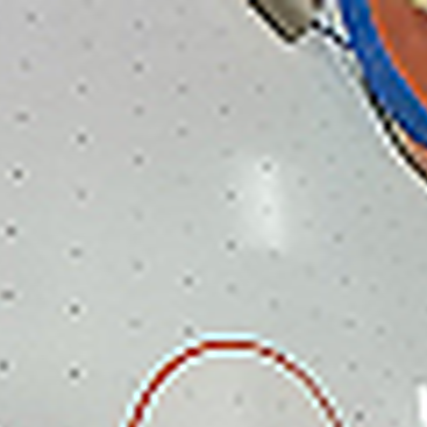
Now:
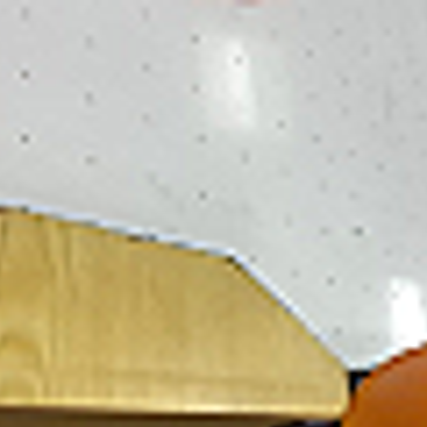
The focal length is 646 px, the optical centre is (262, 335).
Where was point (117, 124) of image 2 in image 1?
out of view
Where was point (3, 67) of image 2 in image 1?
out of view
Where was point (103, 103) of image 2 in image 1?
out of view
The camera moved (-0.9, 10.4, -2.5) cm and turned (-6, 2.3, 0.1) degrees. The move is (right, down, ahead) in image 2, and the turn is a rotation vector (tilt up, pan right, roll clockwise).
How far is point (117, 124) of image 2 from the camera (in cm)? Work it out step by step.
In image 1: out of view, so can't triangulate
Depth ≈ 25.3 cm
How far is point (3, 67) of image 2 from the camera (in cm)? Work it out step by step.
In image 1: out of view, so can't triangulate
Depth ≈ 22.7 cm
